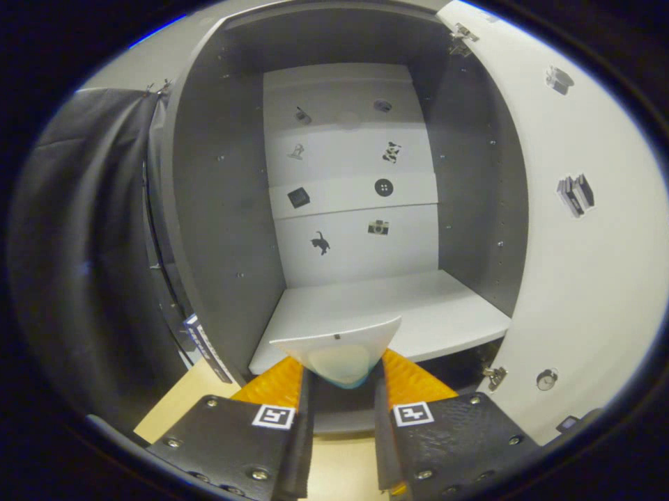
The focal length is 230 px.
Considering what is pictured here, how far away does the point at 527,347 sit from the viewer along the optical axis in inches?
7.34

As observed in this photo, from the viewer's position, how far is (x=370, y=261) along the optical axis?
495 mm

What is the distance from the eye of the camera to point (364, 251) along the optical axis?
0.489 meters

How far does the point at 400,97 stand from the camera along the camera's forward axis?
398 mm

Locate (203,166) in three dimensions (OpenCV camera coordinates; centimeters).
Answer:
(-13.6, -10.0, 19.3)

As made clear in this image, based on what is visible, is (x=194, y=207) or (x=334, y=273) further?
(x=334, y=273)

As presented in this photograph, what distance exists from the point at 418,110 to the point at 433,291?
1.519ft

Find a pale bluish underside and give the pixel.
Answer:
(341, 344)

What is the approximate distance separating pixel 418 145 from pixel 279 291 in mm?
463

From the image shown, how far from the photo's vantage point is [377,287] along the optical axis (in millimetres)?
450

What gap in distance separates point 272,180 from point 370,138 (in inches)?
9.03

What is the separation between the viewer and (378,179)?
45.0 centimetres

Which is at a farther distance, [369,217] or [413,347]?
[369,217]

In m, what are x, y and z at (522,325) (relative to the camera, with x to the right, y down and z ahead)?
(0.241, 0.109, 0.205)

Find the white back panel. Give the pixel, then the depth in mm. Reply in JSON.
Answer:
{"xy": [349, 173], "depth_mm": 446}

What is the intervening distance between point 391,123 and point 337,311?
0.459m

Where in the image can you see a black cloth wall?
(83, 264)

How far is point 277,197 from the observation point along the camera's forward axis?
449mm

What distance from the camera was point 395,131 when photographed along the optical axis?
0.424m

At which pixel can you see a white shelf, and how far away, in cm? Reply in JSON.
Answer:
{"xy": [439, 306], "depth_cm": 33.3}

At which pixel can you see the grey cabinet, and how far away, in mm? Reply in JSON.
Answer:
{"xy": [223, 209], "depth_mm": 243}
